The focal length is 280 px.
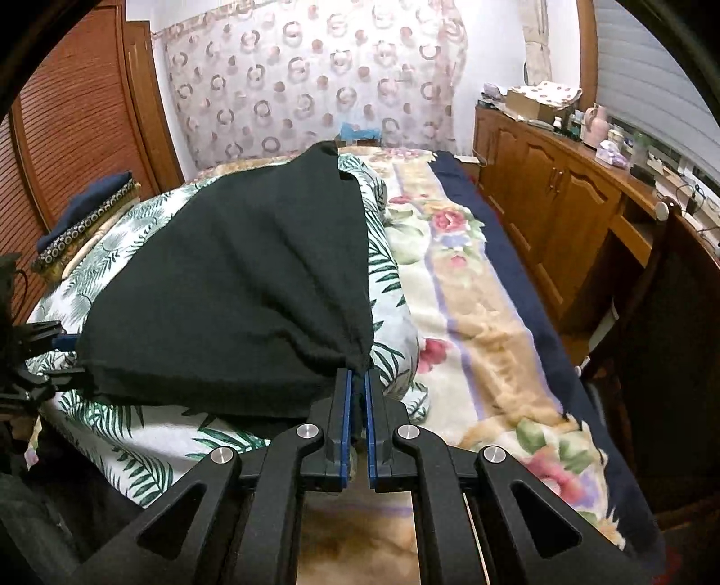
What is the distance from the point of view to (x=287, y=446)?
7.1cm

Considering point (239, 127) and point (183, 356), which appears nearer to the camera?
point (183, 356)

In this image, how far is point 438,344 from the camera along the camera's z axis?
19.15 inches

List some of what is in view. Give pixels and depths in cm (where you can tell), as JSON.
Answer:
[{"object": "wooden dresser", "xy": [563, 194], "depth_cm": 89.1}, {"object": "dark chair", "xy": [666, 324]}, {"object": "floral blanket", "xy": [473, 306], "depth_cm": 54.4}]

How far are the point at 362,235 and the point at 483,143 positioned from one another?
1.970 meters

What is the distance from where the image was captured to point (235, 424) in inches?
6.04

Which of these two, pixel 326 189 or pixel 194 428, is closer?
pixel 194 428

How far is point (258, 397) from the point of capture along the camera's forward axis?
0.487ft

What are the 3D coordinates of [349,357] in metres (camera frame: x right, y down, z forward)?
(-0.006, 0.028, 0.161)

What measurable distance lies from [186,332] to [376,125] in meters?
2.105

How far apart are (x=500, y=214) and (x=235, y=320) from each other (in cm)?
180.6

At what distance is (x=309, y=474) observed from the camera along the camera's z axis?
0.065 metres

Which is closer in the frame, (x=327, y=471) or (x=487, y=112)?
(x=327, y=471)

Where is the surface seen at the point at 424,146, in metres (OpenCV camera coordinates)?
(0.485, -1.208, 1.826)

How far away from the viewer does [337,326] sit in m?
0.174

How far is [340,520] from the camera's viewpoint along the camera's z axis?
322mm

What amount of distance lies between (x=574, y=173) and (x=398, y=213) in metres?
0.788

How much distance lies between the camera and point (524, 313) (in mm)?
523
